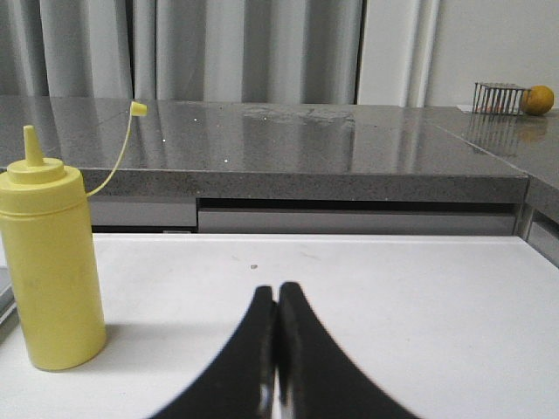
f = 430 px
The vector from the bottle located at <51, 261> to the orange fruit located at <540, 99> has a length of one hundred eight centimetres.
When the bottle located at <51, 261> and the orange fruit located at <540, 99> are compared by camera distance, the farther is the orange fruit.
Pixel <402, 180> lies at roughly fifty-eight centimetres from the camera.
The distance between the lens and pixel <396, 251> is fifty-seven centimetres.
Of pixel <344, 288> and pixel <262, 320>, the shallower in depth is pixel <262, 320>.
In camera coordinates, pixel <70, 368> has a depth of thirty-six centimetres.
